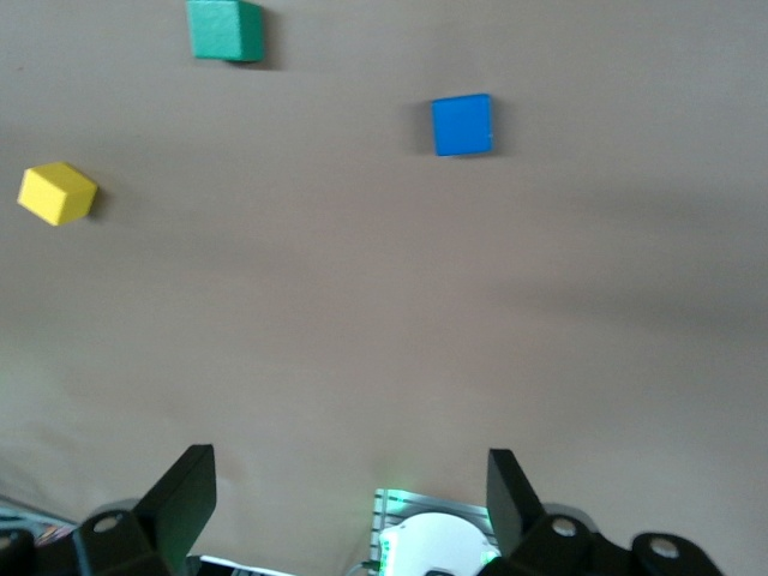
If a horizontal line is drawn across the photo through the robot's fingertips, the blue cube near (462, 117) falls above it.
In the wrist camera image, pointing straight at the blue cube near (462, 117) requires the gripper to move up.
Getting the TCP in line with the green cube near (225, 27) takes 133 millimetres to the left and 266 millimetres up.
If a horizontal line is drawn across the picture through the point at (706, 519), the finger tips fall above it.
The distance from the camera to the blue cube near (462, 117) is 416 millimetres.
